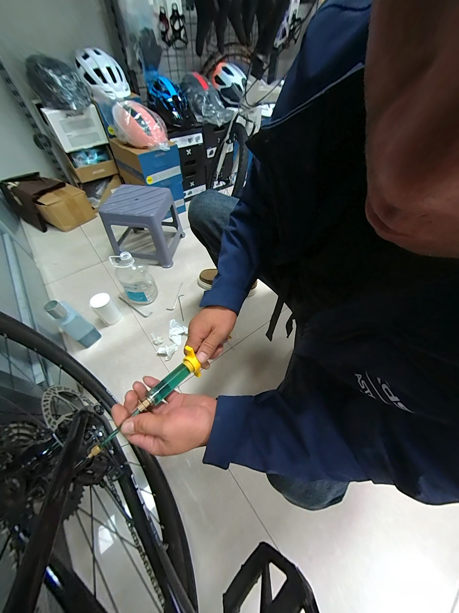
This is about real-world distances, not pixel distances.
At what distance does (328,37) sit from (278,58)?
172.9 centimetres

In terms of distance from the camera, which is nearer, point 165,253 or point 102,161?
point 165,253

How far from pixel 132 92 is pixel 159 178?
1.497 ft

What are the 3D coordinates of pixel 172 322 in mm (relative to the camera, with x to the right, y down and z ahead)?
(-229, 66, 840)

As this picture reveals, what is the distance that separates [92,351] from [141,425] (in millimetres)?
635

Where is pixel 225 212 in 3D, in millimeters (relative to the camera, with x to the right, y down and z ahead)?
(-10, -229, 508)

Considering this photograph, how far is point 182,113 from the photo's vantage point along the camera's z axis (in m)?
1.10

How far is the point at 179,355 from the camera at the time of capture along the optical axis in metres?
0.80

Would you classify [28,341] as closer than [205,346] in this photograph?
No

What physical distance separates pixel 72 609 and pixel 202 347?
0.34m

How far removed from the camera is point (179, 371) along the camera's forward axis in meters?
0.35

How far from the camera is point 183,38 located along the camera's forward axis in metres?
1.04

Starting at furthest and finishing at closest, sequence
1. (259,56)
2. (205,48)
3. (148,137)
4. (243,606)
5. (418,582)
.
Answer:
1. (205,48)
2. (148,137)
3. (259,56)
4. (418,582)
5. (243,606)

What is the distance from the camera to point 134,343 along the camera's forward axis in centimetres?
80.0

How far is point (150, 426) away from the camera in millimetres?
272

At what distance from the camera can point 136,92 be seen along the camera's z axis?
1.11 metres

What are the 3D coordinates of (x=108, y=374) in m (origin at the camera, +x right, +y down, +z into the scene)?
(-0.418, 0.233, 0.719)

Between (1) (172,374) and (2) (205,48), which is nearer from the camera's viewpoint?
(1) (172,374)

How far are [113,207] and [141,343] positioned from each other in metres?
0.58

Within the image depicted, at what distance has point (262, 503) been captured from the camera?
1.860 feet

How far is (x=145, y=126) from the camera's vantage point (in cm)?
97.3

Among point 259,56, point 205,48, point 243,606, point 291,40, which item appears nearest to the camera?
point 243,606

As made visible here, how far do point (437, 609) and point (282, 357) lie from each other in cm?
62.6
